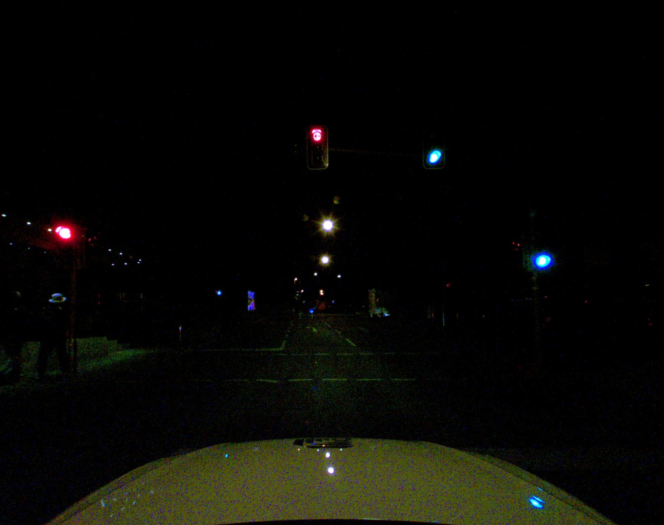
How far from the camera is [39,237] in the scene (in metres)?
8.35

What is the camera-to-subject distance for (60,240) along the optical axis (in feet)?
28.1

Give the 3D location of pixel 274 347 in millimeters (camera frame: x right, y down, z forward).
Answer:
(-2127, 3091, 12919)

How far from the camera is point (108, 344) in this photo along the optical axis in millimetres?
11100

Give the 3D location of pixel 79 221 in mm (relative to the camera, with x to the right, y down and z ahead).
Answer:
(-6519, -1041, 9130)

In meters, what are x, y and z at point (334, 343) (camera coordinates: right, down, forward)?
(0.10, 3.27, 14.44)

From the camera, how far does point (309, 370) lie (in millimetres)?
8099

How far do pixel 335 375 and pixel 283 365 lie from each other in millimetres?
1888

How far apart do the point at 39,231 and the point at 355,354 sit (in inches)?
338

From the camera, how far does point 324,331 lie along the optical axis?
20526mm

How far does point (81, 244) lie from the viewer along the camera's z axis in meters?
7.56

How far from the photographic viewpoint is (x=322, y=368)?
8516 mm

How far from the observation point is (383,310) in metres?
31.5

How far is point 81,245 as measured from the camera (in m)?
7.56
